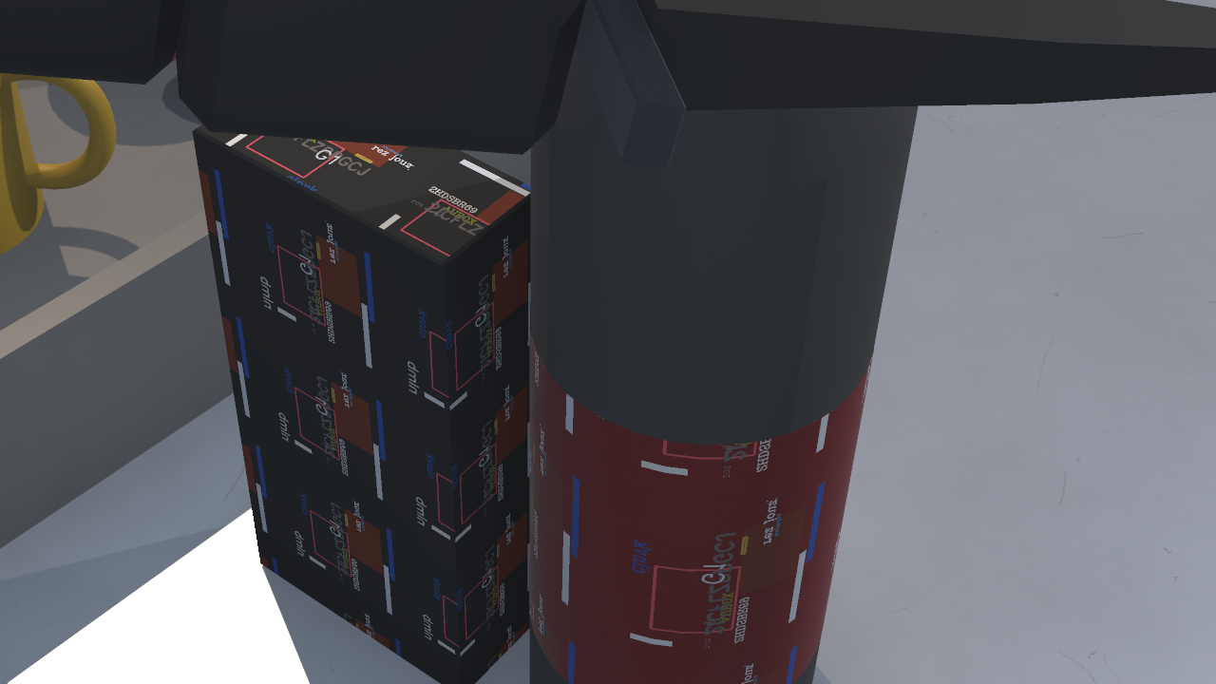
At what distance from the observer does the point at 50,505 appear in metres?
0.609

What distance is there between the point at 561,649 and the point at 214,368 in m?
0.195

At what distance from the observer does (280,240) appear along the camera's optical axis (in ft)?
1.571

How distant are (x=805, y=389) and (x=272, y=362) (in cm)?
16.9

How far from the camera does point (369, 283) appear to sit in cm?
46.4

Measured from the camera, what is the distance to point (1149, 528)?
2.041 ft

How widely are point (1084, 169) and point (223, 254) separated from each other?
40.9cm

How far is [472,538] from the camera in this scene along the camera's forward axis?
51.9cm

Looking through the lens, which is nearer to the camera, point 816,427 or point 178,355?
point 816,427

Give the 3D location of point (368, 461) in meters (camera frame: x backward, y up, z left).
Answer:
(-0.516, -0.034, 0.068)

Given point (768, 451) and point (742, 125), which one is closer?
point (742, 125)

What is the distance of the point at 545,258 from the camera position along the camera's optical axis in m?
0.424

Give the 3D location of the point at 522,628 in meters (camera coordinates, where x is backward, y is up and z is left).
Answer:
(-0.578, -0.091, 0.027)

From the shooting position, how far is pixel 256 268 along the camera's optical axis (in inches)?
19.46

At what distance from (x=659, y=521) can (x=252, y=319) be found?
0.138 m

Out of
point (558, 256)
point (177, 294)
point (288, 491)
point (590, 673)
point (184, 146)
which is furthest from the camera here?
point (184, 146)

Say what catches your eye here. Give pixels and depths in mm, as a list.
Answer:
- box (382, 382): 487 mm

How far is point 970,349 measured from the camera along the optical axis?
2.245ft
